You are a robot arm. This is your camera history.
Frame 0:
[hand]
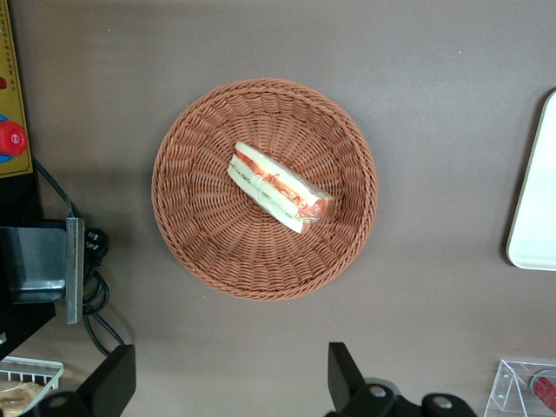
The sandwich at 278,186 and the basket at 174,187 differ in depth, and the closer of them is the sandwich.
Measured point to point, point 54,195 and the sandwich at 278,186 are 351 mm apart.
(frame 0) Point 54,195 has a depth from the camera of 498 mm.
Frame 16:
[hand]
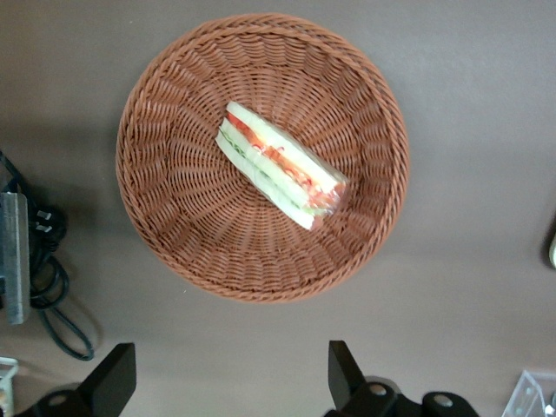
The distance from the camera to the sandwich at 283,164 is 287 mm.
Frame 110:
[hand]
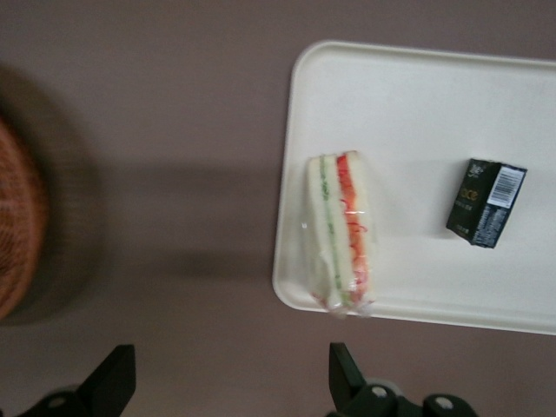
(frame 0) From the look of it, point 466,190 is 489 mm from the camera.
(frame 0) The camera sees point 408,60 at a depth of 446 mm.
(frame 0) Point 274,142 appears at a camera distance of 456 mm.
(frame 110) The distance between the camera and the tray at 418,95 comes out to 316 mm.
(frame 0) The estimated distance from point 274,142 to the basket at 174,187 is 149 mm.
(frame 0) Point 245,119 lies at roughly 454 mm from the camera.
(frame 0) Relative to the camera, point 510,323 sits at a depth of 543 mm.
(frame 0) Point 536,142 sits 469 mm from the camera.
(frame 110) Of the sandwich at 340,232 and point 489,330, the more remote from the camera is point 489,330.
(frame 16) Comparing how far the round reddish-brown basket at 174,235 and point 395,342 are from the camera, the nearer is the round reddish-brown basket at 174,235.
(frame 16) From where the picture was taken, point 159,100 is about 332 mm away.
